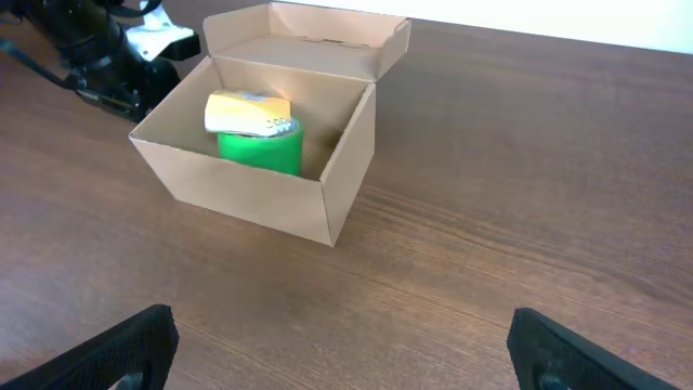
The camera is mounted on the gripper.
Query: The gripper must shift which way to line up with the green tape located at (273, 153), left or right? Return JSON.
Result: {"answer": "left"}
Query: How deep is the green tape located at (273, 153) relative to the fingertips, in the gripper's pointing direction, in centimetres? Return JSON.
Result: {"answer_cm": 26.0}
